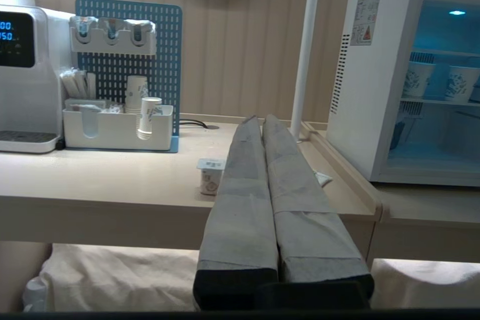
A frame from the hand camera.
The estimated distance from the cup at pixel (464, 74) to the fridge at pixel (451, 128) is 0.208 metres.
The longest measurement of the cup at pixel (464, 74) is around 0.088 metres.
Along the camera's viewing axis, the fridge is 0.969 metres out.
